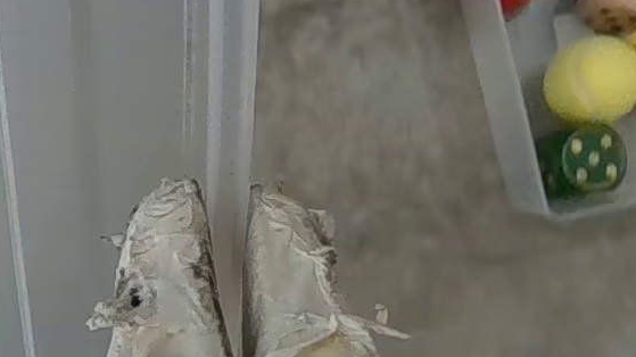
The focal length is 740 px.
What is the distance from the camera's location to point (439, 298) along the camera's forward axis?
0.613m

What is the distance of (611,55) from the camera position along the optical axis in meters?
0.593

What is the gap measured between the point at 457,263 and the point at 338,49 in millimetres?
196

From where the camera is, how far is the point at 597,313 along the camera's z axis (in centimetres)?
63.3

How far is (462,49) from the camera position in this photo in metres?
0.636

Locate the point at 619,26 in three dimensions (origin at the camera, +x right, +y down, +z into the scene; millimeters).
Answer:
(219, -111, 624)

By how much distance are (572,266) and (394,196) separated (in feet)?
0.496

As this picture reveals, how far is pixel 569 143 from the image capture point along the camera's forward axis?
0.587m

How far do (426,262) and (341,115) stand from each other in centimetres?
13.5

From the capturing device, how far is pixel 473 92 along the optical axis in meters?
0.633

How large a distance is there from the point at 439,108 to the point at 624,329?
0.746 feet

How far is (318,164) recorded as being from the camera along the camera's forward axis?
60.8 cm

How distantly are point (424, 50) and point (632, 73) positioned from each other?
5.72 inches

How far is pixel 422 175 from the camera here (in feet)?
2.036

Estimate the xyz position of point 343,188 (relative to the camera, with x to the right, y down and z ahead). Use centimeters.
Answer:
(1.7, 0.9, 60.9)

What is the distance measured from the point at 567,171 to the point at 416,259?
0.124 metres

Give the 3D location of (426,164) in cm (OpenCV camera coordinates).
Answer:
(8.2, -1.0, 62.2)

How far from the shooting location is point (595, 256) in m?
0.637
